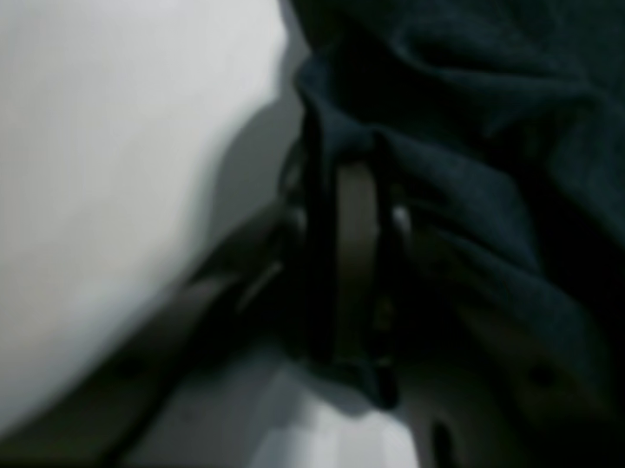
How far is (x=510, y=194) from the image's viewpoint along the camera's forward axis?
127 mm

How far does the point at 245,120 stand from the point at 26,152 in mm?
51

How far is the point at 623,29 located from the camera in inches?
5.60

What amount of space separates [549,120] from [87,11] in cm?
12.5

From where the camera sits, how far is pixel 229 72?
121 millimetres

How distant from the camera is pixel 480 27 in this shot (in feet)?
0.425

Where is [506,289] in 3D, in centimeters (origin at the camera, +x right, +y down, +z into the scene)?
(5.0, 1.4, 12.0)

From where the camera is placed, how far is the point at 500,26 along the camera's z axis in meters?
0.133

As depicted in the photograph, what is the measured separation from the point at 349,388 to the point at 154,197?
67mm

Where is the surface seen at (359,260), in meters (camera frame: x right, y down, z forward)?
(0.010, 0.005, 0.094)

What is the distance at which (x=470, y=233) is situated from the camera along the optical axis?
4.69 inches

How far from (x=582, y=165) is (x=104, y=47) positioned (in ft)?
0.426

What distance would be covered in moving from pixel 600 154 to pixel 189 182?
114 millimetres

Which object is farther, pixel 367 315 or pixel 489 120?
pixel 489 120

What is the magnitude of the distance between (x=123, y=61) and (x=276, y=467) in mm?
106

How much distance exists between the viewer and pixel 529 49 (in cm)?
13.3

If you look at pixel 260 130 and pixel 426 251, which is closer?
pixel 426 251

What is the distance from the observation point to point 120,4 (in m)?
0.117

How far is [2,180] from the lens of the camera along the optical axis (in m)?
0.110

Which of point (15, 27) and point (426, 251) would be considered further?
point (15, 27)

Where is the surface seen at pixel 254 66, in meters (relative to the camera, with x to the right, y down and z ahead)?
(-0.015, -0.044, 0.122)
